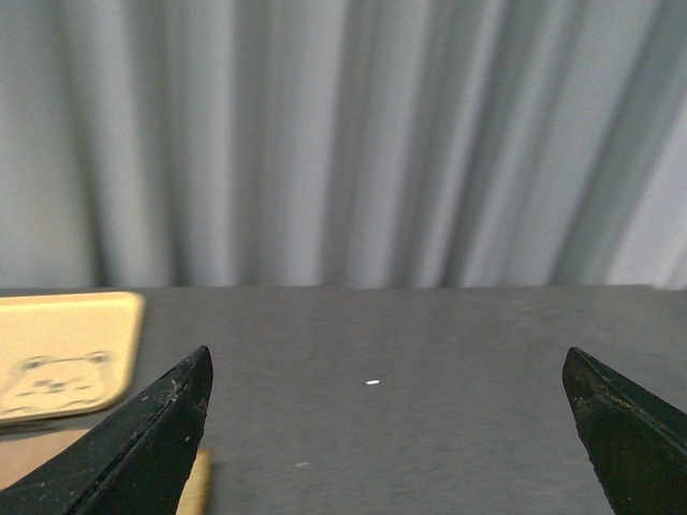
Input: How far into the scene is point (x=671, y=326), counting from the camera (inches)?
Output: 29.7 inches from the camera.
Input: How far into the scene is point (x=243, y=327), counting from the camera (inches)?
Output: 23.1 inches from the camera.
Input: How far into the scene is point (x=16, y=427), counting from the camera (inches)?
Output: 15.6 inches from the camera.
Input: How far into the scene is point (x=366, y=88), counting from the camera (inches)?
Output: 24.8 inches from the camera.
